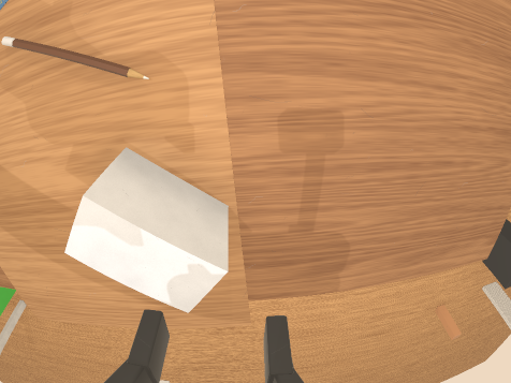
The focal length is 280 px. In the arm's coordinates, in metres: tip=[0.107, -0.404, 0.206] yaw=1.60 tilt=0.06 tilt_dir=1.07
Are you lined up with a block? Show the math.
Block: pixel (151, 232)
Where the gripper would land: (221, 191)
Error right in the image ≈ -0.037 m
Error up in the image ≈ 0.016 m, ignoring height (the point only appears below the landing spot because of the viewpoint)
Image right, in the arm's axes = (cos(yaw), sin(yaw)) = (cos(1.60), sin(1.60)) = (-0.029, 1.000)
Image up, in the arm's axes = (-sin(yaw), cos(yaw)) = (-1.000, -0.029)
Move = error right × image right + error up × image up = -0.037 × (-0.029, 1.000) + 0.016 × (-1.000, -0.029) = (-0.015, -0.037) m
New position = tip + move = (0.107, -0.404) + (-0.015, -0.037) = (0.092, -0.441) m
Length of the move = √((-0.015)² + (-0.037)²) = 0.040 m
Lined up (within 0.02 m)? 0.040 ≥ 0.02, so no
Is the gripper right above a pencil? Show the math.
Pencil: pixel (73, 57)
Where the gripper would land: (221, 191)
Error right in the image ≈ -0.105 m
Error up in the image ≈ 0.114 m
Image right, in the arm's axes = (cos(yaw), sin(yaw)) = (cos(1.60), sin(1.60)) = (-0.029, 1.000)
Image up, in the arm's axes = (-sin(yaw), cos(yaw)) = (-1.000, -0.029)
Move = error right × image right + error up × image up = -0.105 × (-0.029, 1.000) + 0.114 × (-1.000, -0.029) = (-0.111, -0.108) m
New position = tip + move = (0.107, -0.404) + (-0.111, -0.108) = (-0.004, -0.512) m
Length of the move = √((-0.111)² + (-0.108)²) = 0.155 m
Lined up (within 0.02 m)? 0.155 ≥ 0.02, so no
